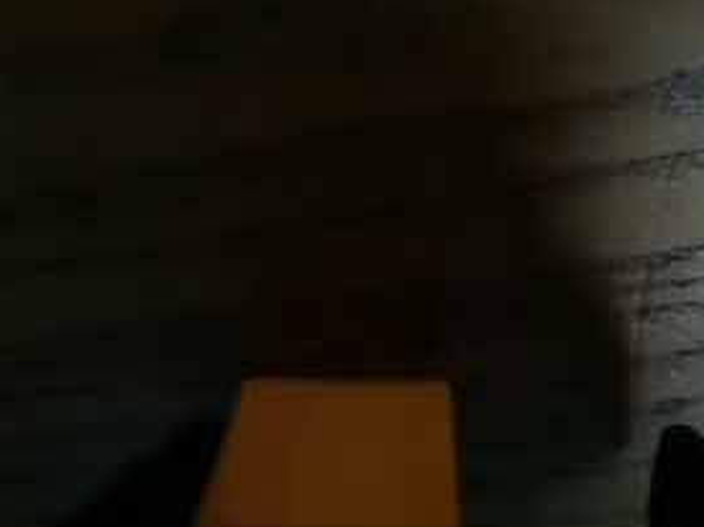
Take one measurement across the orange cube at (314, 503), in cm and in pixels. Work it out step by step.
True size ≈ 2.4 cm
Edges: (203, 503), (456, 503)
Apparent size = 456 − 203 = 253 px
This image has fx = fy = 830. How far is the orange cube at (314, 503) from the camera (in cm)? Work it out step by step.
Distance from the camera = focal length × true size / apparent size = 830 × 2.4 / 253 = 7.9 cm
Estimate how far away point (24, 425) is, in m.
0.103
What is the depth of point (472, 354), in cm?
10.1
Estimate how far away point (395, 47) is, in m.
0.091
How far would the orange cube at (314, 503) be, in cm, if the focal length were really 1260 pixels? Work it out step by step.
Distance from the camera = focal length × true size / apparent size = 1260 × 2.4 / 253 = 12.0 cm
